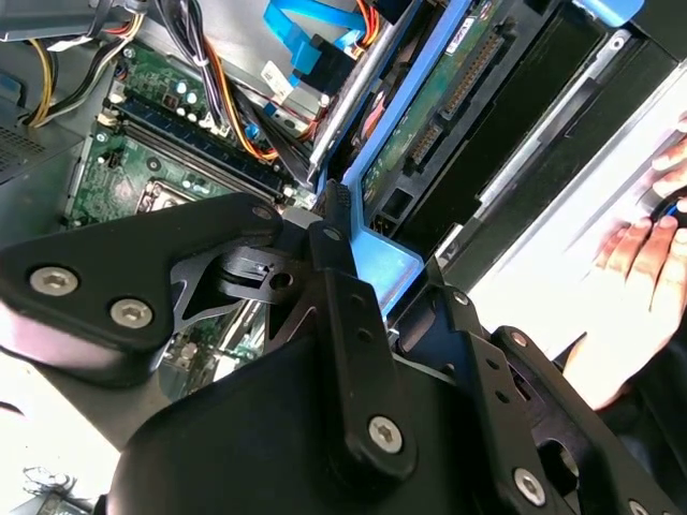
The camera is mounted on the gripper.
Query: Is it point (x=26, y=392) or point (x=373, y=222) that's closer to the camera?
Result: Point (x=26, y=392).
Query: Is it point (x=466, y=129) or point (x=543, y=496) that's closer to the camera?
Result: Point (x=543, y=496).
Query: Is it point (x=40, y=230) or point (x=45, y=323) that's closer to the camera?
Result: Point (x=45, y=323).
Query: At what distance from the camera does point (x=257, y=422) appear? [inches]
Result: About 2.5 in.
